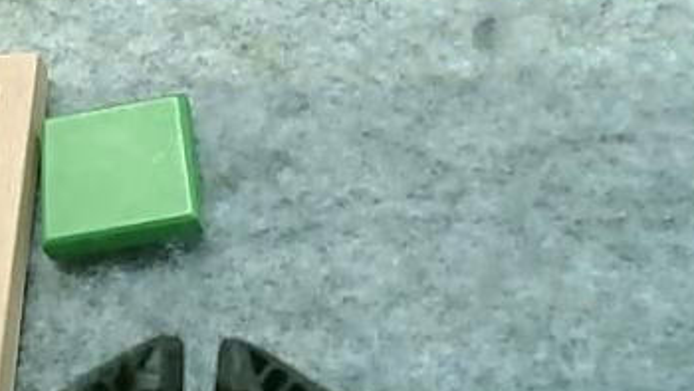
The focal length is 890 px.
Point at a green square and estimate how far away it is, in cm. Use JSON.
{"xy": [117, 163], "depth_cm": 20.0}
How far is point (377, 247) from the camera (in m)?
0.192
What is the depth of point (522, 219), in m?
0.191
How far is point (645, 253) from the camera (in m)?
0.183
